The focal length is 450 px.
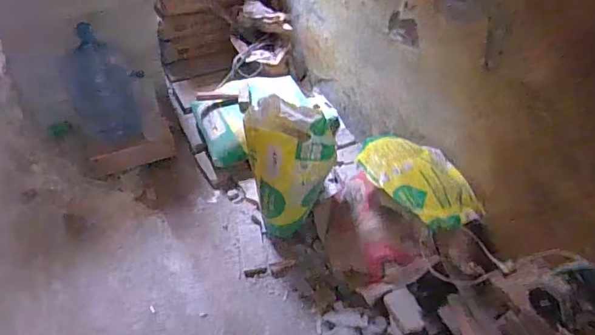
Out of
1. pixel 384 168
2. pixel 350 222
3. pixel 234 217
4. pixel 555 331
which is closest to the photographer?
pixel 555 331

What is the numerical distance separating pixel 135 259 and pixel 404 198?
97.9 cm

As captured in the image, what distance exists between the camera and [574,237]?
46.71 inches

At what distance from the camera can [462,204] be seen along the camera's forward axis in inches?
55.68

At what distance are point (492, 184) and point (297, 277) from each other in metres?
0.718

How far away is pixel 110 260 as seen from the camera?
5.318 ft

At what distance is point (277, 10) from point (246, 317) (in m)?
1.332

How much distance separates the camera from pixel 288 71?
7.014 ft

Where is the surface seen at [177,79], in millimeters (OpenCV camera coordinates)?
(-583, -426, 2192)

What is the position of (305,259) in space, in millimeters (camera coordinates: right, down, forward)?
(27, 331, 1623)

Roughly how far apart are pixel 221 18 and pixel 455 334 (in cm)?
162.9

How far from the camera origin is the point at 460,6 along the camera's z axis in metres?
1.310

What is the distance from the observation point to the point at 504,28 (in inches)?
45.85

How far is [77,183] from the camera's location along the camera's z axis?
181.7cm

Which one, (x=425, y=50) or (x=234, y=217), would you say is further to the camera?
(x=234, y=217)

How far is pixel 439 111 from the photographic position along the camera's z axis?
60.72 inches

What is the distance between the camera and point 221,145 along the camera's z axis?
1.838m

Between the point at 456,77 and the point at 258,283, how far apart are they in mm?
958

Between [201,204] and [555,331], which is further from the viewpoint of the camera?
[201,204]

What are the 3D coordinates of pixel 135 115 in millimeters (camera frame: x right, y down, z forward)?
(-646, -209, 1793)

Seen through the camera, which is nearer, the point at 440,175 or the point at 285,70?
the point at 440,175

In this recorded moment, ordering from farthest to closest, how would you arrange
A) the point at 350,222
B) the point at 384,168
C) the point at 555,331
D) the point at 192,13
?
the point at 192,13 > the point at 350,222 > the point at 384,168 > the point at 555,331

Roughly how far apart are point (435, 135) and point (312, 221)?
53.5 cm
